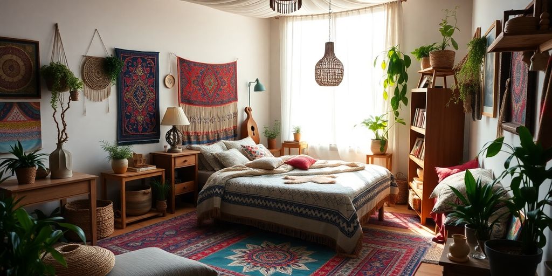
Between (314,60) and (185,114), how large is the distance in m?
2.34

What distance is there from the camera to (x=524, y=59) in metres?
2.30

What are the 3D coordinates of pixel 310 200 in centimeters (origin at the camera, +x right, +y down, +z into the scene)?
(31, 58, 372)

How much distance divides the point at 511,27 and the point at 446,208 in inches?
73.3

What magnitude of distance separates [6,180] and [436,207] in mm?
3731

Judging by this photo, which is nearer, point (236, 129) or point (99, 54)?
point (99, 54)

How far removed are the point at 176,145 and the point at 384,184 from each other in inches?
99.2

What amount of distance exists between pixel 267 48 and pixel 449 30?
3.07 meters

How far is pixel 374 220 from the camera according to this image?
15.4ft

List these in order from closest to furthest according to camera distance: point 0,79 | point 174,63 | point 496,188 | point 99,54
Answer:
1. point 496,188
2. point 0,79
3. point 99,54
4. point 174,63

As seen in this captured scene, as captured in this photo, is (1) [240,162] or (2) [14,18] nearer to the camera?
(2) [14,18]

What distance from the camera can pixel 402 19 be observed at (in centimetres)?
565

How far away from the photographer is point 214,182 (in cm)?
429

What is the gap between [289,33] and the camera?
6.64 m

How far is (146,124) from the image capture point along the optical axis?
496 cm

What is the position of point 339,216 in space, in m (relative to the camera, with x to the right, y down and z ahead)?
(0.55, 0.69, 3.52)

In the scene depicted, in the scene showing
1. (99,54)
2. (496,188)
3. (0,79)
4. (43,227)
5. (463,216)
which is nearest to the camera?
(43,227)

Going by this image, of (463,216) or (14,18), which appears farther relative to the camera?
(14,18)

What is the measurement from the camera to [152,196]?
4.89 meters

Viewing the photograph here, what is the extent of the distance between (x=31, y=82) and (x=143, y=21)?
1.52 metres

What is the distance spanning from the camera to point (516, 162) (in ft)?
8.96

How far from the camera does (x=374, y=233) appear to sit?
166 inches

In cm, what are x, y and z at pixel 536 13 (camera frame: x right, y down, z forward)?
(121, -58, 188)
